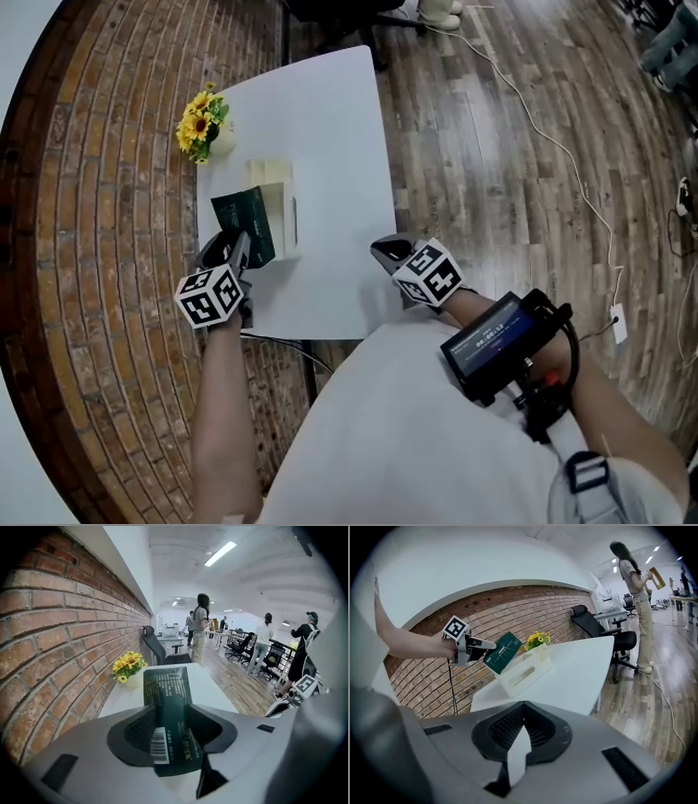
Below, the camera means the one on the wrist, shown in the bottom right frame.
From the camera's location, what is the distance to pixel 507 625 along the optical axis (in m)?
0.650

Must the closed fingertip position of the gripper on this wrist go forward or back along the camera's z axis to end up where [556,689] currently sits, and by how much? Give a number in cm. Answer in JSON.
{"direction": "forward", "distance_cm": 13.5}

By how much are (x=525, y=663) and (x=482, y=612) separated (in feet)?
1.893

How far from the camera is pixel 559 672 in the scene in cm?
31.3

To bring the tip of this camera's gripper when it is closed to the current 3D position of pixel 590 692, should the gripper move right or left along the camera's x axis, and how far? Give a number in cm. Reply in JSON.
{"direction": "right", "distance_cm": 17.3}

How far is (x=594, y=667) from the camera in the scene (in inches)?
8.91

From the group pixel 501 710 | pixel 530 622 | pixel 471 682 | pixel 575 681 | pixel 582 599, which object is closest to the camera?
pixel 501 710

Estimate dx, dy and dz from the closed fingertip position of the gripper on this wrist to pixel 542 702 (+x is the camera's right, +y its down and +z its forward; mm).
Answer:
(60, 60, 115)

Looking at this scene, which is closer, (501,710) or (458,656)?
(501,710)

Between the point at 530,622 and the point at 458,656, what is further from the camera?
the point at 530,622

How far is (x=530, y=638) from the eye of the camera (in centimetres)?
60.8

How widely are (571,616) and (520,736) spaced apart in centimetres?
139.7

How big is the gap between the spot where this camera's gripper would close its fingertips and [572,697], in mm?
157

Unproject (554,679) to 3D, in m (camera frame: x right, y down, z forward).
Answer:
(0.110, 0.059, 0.292)

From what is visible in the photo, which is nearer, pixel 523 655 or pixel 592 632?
pixel 523 655

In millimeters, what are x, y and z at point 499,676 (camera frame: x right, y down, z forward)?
(-87, 46, 280)

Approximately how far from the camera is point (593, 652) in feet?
0.996

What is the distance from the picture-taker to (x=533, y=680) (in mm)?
334

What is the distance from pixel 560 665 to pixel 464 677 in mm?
628

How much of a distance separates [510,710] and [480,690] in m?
0.578

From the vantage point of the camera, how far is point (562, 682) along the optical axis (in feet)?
0.845

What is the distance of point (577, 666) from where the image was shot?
0.283 metres

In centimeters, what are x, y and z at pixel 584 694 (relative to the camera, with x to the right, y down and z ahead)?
(15.2, 7.7, 17.4)

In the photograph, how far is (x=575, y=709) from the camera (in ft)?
0.502

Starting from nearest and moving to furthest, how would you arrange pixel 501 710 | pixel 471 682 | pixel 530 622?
pixel 501 710, pixel 471 682, pixel 530 622

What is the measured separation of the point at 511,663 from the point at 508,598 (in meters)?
0.651

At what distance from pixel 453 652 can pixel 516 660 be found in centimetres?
27.9
